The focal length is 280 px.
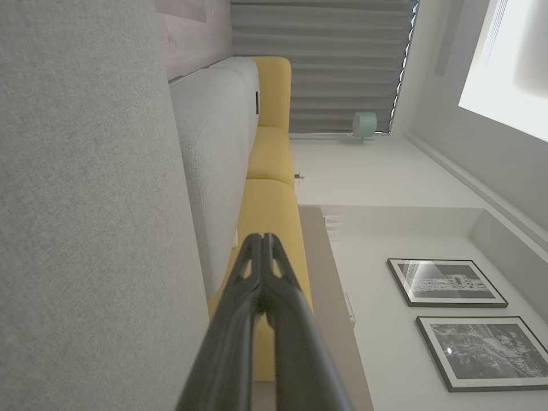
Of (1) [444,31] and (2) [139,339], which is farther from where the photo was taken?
(1) [444,31]

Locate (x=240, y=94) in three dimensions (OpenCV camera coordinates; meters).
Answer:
(-0.157, -0.516, 1.307)

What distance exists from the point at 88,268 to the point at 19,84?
0.114 meters

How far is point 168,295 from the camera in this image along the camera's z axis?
0.314 m

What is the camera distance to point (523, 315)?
1.668 m

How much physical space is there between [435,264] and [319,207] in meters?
0.915

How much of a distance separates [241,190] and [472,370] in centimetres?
143.0

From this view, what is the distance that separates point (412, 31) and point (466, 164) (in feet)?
5.821

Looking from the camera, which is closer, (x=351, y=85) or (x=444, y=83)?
(x=444, y=83)

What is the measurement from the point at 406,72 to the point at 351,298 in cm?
314.6

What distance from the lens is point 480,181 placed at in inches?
103.20

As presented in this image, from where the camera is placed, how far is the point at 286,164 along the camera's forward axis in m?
2.080

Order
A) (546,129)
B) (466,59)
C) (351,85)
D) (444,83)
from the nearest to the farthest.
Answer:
(546,129)
(466,59)
(444,83)
(351,85)

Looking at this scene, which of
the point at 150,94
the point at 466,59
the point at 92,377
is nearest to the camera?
the point at 92,377

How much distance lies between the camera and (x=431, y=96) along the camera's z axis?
11.360 ft

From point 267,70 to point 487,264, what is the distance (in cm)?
249.0

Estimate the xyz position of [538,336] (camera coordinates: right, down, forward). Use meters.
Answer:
(1.493, 0.739, 1.533)

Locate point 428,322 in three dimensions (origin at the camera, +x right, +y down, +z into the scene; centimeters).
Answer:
(88.0, 66.6, 158.1)

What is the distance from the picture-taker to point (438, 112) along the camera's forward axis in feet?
10.923

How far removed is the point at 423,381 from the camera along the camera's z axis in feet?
4.294

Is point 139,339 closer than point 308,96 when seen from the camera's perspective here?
Yes

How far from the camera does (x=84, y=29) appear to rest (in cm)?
17.9

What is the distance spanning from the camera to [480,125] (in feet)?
8.706
